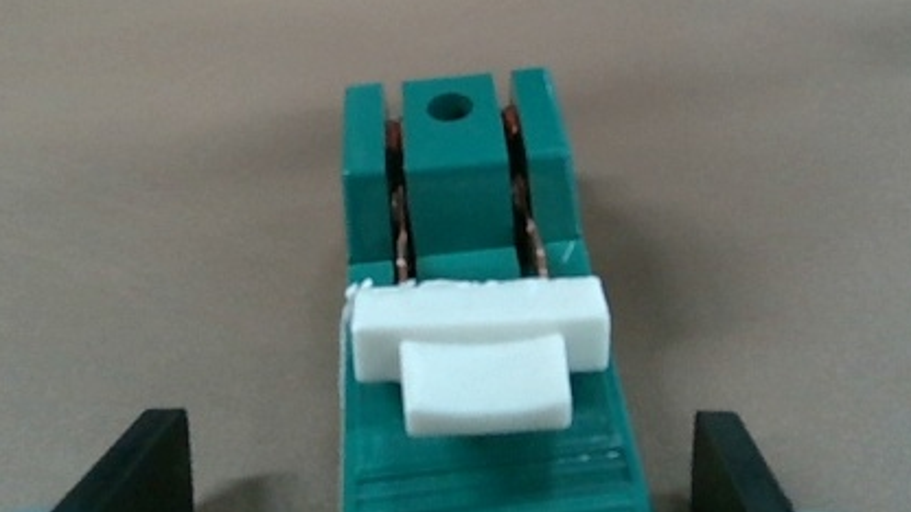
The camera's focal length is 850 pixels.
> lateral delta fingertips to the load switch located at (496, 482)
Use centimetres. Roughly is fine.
1 centimetre right.
